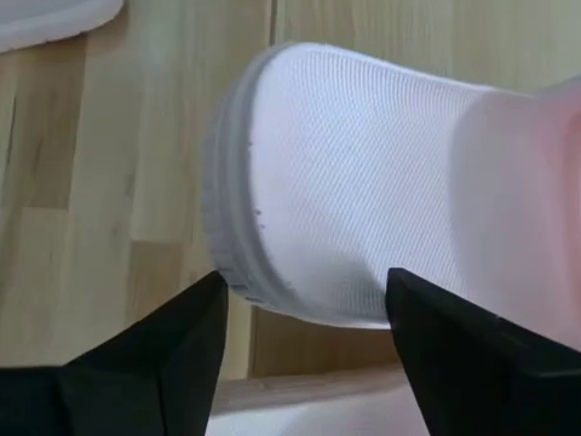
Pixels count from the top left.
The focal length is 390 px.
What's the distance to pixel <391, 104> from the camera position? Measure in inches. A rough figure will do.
6 inches

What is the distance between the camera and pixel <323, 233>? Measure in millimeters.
120 millimeters

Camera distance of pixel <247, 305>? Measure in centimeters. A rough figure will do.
30 centimeters

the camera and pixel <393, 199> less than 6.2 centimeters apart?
Nope

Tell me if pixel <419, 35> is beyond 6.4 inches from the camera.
Yep

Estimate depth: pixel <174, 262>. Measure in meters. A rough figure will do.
0.29 meters

